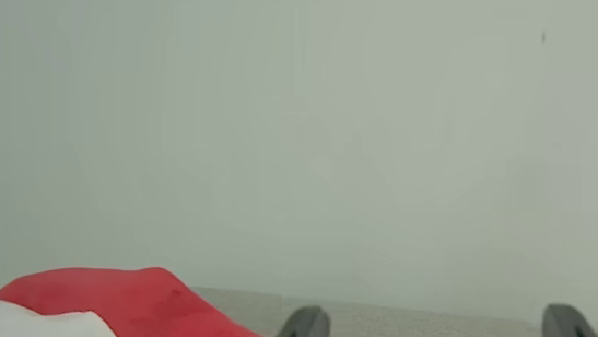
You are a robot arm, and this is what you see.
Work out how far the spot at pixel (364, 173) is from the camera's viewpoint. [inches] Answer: roughly 24.0 in
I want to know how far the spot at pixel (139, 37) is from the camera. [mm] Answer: roughly 620 mm
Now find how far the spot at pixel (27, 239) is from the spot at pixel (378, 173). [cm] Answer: roughly 41.8 cm
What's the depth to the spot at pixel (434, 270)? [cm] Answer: roughly 62.5 cm
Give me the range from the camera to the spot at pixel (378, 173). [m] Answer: roughly 0.608 m
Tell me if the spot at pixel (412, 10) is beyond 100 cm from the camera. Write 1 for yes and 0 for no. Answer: 0
